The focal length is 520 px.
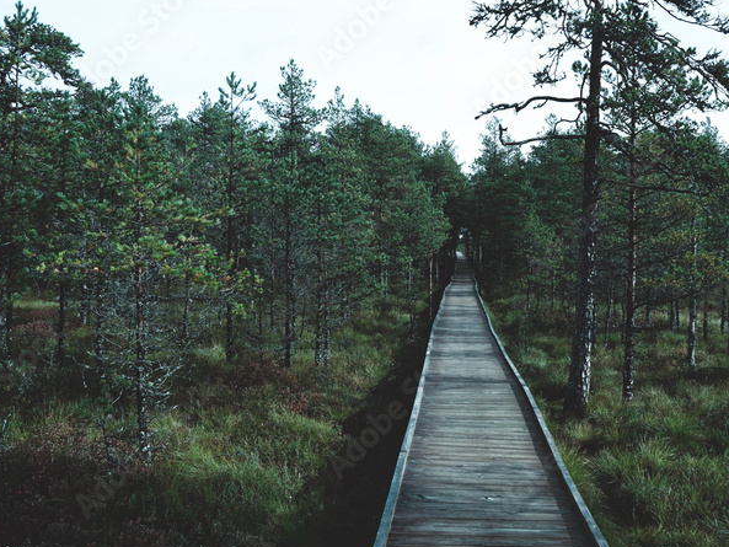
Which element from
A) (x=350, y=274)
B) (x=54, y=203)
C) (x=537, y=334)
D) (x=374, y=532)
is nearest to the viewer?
(x=374, y=532)

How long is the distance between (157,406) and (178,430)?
1.50 metres

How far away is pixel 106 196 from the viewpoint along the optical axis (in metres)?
17.0

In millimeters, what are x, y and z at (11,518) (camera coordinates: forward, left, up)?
(8967, 5031, -3558)

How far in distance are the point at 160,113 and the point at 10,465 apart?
4693 centimetres

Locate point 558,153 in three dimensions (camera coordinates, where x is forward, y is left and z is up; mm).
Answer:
(36261, -14582, 9042)

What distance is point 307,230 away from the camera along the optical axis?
59.1 ft

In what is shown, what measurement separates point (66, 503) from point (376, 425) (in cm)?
655

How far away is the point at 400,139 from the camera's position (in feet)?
117

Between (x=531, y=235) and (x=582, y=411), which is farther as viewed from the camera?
(x=531, y=235)

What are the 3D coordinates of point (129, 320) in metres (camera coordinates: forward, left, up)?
(11.66, 4.59, -0.89)

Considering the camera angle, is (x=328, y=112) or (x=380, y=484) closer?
(x=380, y=484)

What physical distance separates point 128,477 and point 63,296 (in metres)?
8.70

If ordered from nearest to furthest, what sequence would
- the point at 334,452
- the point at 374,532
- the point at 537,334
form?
the point at 374,532, the point at 334,452, the point at 537,334

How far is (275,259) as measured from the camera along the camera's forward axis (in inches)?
749

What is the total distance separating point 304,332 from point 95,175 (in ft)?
50.6

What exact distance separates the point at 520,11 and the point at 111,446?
12.0m

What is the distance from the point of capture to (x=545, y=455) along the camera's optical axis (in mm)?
8983

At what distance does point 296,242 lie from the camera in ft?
60.0

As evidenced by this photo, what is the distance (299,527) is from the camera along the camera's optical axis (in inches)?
355

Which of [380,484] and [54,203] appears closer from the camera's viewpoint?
[380,484]

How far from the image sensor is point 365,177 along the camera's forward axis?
3233cm

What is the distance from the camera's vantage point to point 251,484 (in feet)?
33.6
